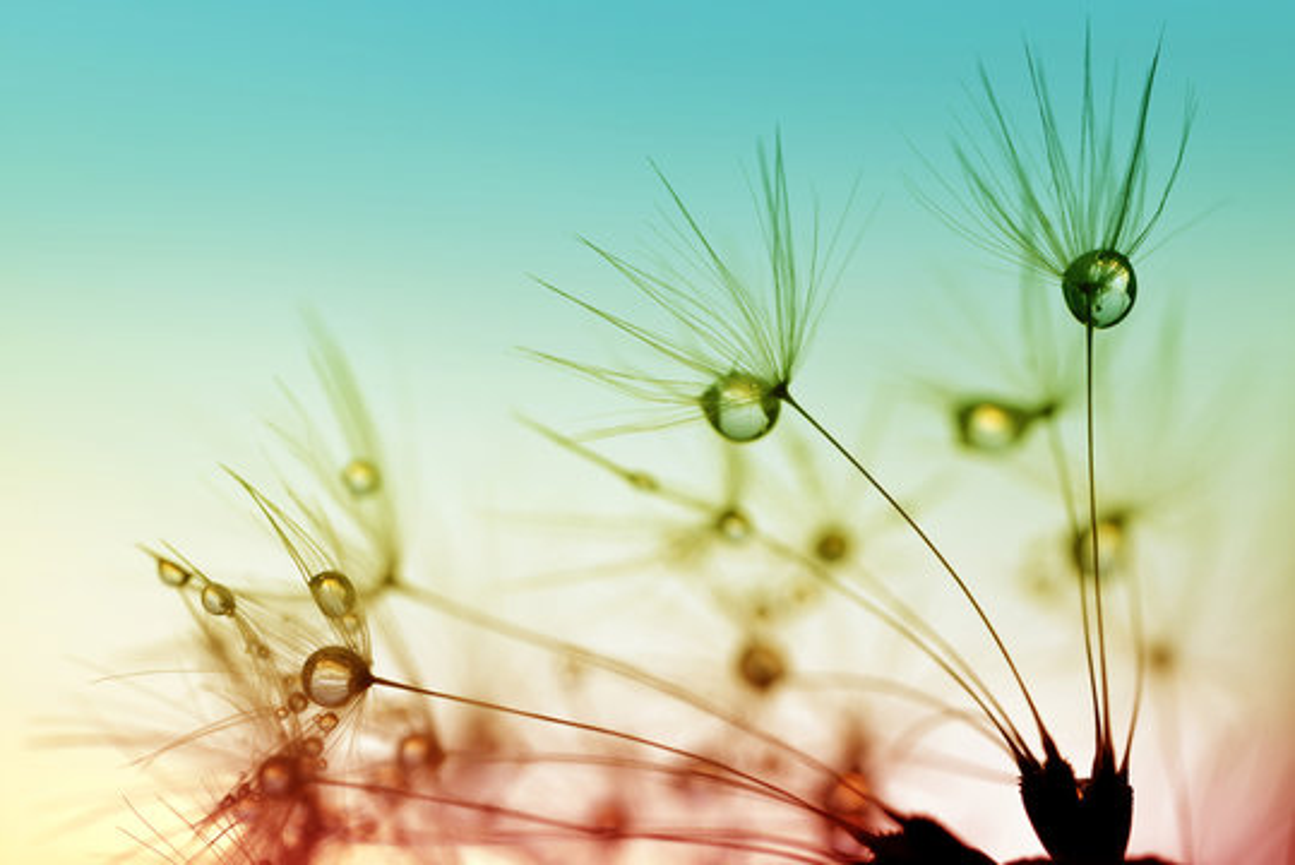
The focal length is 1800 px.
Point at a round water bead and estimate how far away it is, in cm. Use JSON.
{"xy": [1099, 287], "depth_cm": 3.7}
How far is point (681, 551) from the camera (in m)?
0.045
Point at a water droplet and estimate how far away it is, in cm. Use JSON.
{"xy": [991, 424], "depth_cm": 4.4}
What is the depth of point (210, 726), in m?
0.044
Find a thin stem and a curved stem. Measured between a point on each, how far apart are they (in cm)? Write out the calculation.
Thin stem: pixel (616, 734), depth: about 3.6 cm
Curved stem: pixel (935, 553), depth: about 3.6 cm
Offset in the image plane: about 0.7 cm
Depth offset = 3.6 - 3.6 = 0.0 cm
Distance = sqrt(offset in the image plane^2 + depth offset^2) = sqrt(0.7^2 + 0.0^2) = 0.7 cm
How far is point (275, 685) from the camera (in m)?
0.041
